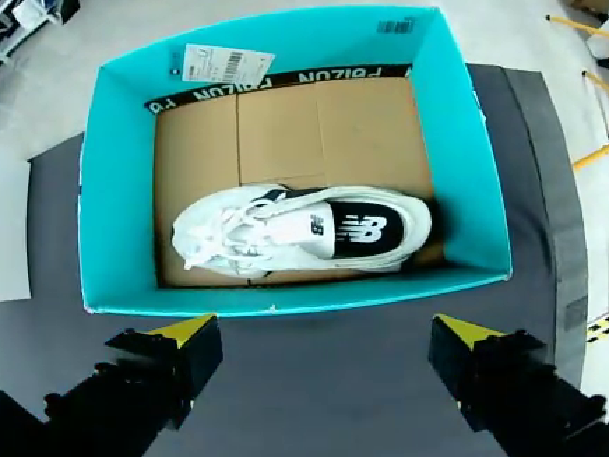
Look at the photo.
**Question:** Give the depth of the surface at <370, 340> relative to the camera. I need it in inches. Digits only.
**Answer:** 13.9

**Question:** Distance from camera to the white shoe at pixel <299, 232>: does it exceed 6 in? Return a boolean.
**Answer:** true

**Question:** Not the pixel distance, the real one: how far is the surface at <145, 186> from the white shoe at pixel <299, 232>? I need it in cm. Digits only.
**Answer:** 24.6

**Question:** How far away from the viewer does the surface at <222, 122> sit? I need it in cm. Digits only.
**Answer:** 39.0

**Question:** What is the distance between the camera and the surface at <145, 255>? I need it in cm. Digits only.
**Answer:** 35.8

